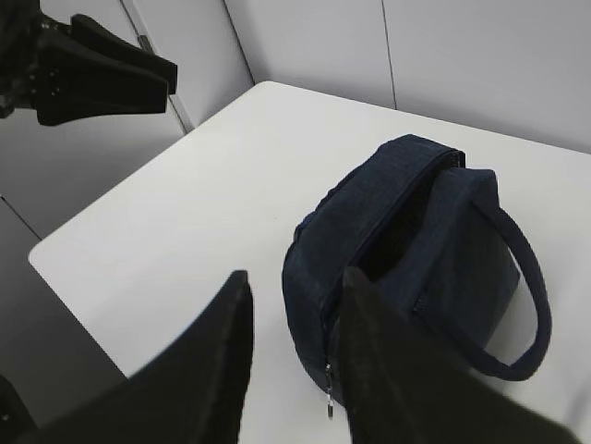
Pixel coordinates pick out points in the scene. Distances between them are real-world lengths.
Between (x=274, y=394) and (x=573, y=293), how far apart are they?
330 millimetres

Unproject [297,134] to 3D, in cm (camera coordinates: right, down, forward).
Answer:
(0.0, -13.0, 83.0)

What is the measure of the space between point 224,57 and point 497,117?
1.974 feet

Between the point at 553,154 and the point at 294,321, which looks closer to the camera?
the point at 294,321

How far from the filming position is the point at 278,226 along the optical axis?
667mm

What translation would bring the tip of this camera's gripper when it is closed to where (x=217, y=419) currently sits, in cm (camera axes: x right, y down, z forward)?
(-1.2, 0.9, -4.8)

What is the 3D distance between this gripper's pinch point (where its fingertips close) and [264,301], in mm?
467

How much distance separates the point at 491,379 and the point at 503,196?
0.25m

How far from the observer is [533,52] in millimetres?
592

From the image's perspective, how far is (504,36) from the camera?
60.5 cm

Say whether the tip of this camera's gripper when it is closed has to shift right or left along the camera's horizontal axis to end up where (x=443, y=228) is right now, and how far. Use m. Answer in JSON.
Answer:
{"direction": "right", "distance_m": 0.113}

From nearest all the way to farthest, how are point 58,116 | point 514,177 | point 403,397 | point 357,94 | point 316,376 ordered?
point 403,397
point 58,116
point 316,376
point 514,177
point 357,94

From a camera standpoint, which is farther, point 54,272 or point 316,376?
point 54,272

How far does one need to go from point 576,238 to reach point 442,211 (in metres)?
0.26

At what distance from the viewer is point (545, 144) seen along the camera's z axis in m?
0.64

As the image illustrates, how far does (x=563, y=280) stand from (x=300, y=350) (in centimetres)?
29.8

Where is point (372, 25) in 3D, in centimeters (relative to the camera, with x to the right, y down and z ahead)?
(12.3, -29.7, 75.3)

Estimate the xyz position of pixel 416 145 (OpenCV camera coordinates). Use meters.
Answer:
(0.112, -0.056, 0.429)

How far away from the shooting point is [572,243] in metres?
0.52

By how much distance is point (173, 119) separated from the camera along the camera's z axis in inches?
38.81

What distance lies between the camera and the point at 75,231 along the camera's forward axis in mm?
796

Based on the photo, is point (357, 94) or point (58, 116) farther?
point (357, 94)

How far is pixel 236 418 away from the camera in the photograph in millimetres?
98

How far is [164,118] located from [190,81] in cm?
9.6

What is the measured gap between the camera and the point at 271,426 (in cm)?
46.2

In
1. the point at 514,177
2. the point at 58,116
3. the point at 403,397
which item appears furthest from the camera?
the point at 514,177

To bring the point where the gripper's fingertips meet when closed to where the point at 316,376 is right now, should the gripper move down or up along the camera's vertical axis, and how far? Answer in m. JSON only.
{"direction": "down", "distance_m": 0.135}
